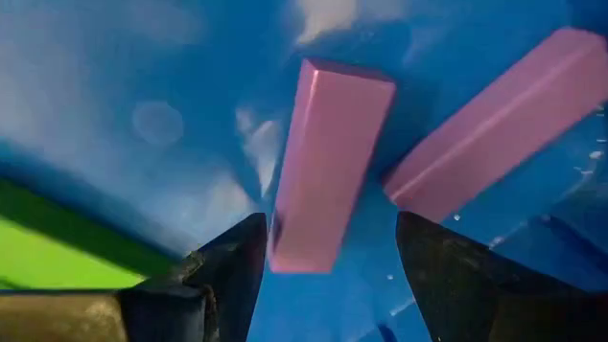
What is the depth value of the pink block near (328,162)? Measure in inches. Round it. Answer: 4 in
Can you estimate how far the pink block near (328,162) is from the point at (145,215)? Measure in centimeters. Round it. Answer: 8 cm
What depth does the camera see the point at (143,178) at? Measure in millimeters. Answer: 113 mm
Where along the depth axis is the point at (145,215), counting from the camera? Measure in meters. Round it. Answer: 0.12 m
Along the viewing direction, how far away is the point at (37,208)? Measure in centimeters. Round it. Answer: 11 cm
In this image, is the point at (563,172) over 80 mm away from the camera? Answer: Yes
